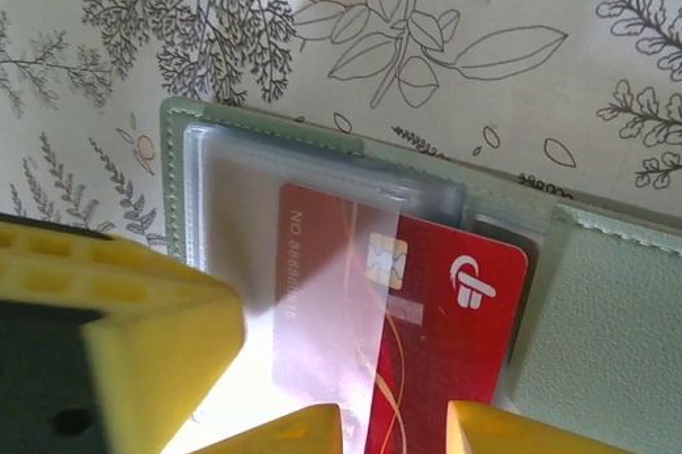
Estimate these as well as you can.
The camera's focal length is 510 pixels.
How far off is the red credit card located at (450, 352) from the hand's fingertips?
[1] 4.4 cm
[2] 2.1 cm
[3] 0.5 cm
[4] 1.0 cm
[2]
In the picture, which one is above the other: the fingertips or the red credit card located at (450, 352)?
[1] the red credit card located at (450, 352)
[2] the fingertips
[1]
